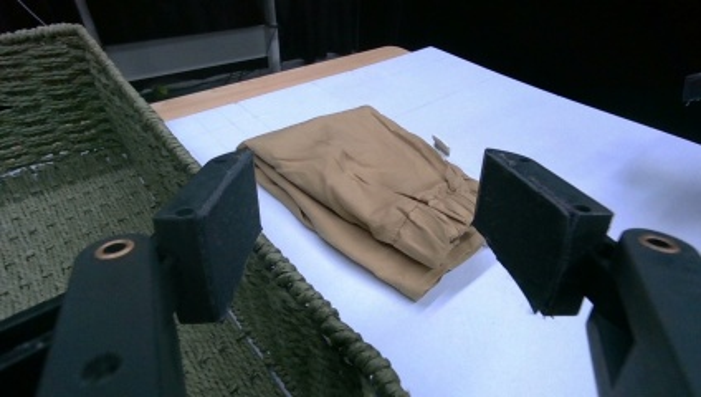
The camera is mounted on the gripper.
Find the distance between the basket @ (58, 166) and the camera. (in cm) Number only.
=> 33.4
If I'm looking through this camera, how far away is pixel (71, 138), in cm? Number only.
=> 33.3
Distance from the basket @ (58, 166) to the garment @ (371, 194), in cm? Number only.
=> 29.5
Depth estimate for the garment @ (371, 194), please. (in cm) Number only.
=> 28.8
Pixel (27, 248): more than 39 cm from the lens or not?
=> no
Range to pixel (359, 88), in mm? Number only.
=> 522
